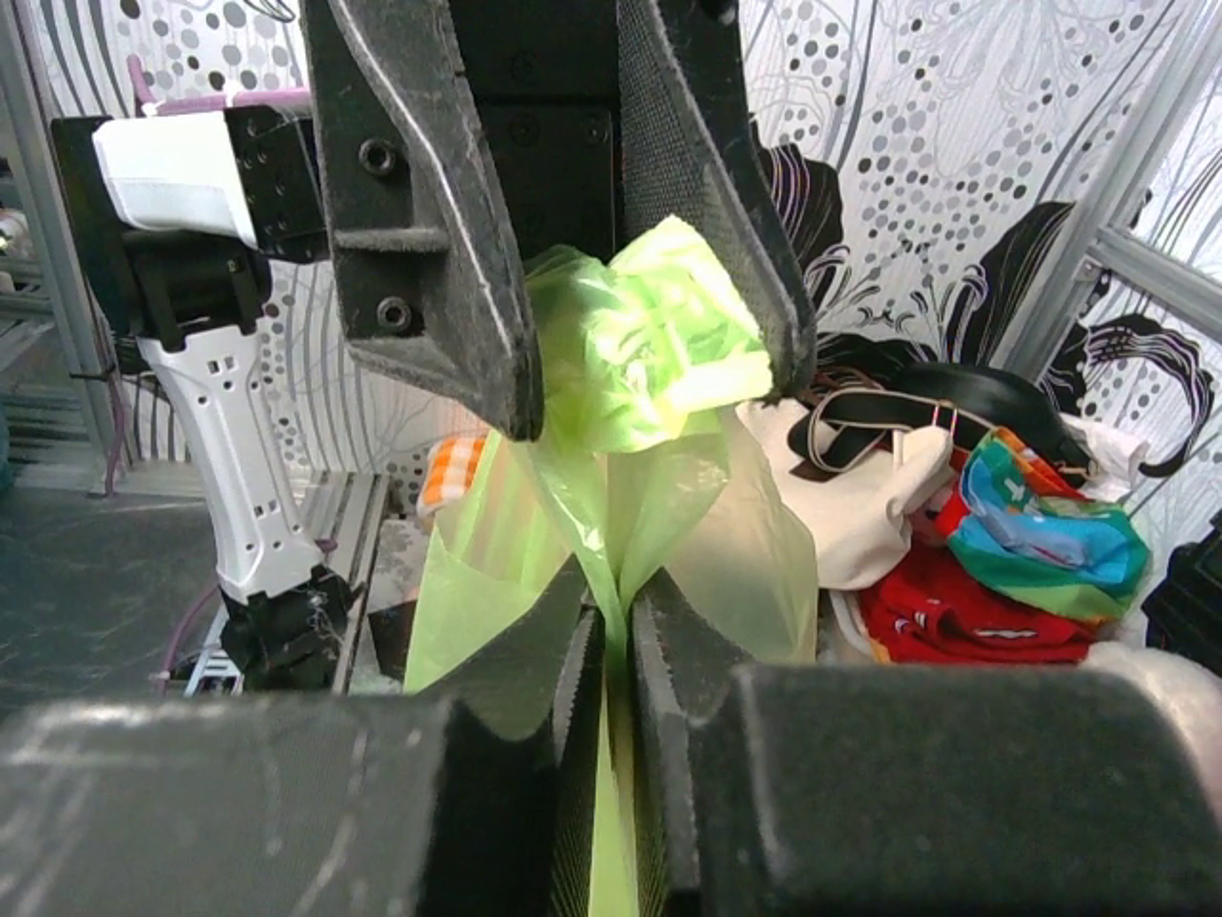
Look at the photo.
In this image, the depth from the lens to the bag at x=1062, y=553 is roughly 70.6 centimeters.
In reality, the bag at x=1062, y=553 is 21.0 centimeters wide.
